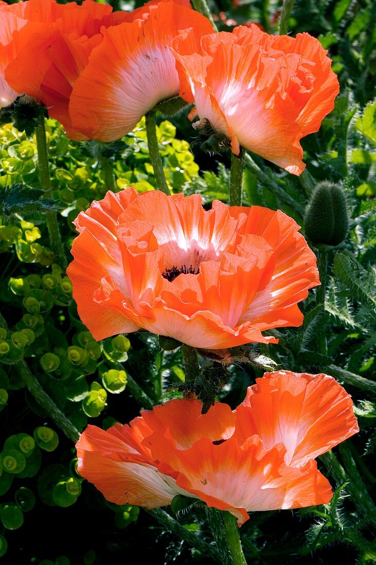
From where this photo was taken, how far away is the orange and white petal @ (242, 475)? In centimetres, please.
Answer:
48.6 cm.
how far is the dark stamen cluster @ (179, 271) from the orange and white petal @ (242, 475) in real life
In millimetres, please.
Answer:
116 mm.
